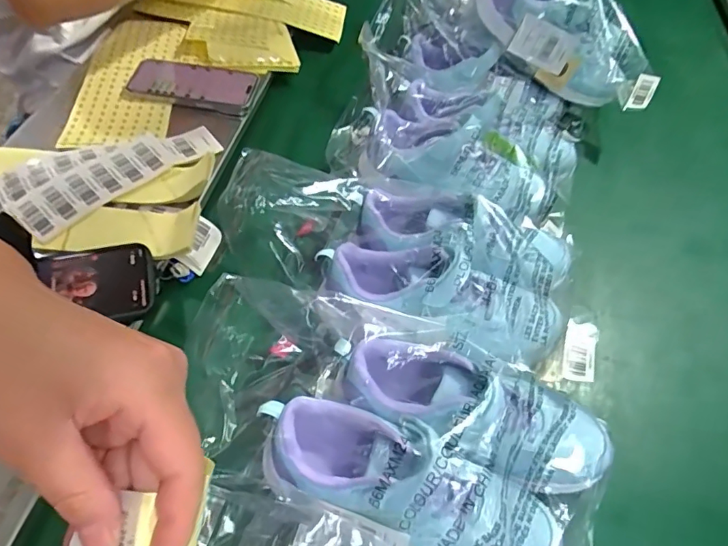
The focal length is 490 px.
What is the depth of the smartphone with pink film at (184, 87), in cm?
65.3
